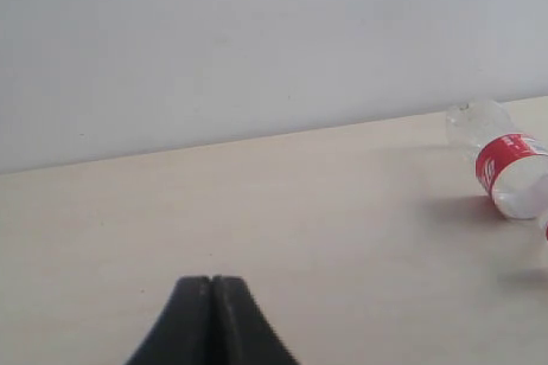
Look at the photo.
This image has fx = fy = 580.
Input: Should a rope on the bottle @ [527, 181] be pulled rightwards to centre it in the frame?
Output: No.
Input: If the right side of the image is trimmed away right up to the gripper, is the bottle @ [527, 181] removed?
Output: Yes.
